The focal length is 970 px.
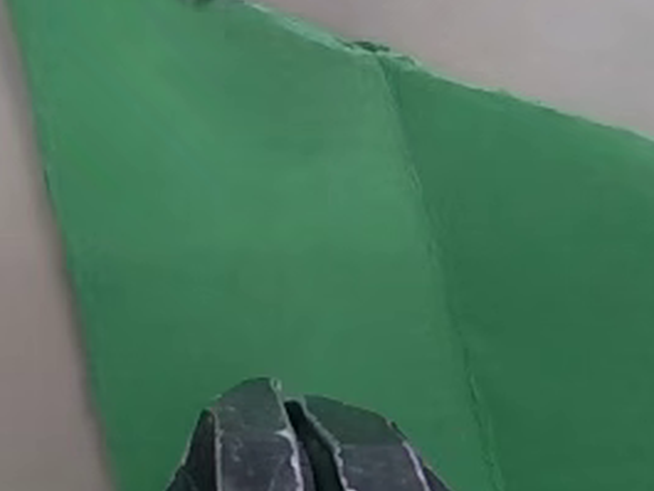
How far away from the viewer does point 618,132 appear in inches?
5.40

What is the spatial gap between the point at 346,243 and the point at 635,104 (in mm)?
48

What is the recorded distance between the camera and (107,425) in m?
0.108

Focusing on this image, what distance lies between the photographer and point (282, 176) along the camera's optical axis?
12.4 centimetres

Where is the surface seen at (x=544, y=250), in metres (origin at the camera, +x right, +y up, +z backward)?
(0.026, -0.001, -0.122)

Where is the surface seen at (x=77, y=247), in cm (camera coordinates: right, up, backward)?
(-3.1, 0.0, -11.7)

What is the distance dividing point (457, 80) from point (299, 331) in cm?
4.6

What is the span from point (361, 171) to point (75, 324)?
0.041 m

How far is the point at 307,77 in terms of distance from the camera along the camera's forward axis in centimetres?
13.2

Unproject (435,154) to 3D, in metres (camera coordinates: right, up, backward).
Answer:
(0.014, 0.012, -0.128)

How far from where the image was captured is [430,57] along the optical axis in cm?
14.0

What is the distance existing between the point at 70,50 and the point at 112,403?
0.054 meters

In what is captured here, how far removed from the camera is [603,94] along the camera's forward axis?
0.458ft

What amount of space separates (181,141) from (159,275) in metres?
0.019

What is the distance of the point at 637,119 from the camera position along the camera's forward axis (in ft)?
0.454

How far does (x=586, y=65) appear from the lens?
0.464ft

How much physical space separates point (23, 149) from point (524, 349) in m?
0.069

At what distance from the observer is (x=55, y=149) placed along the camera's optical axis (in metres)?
0.127
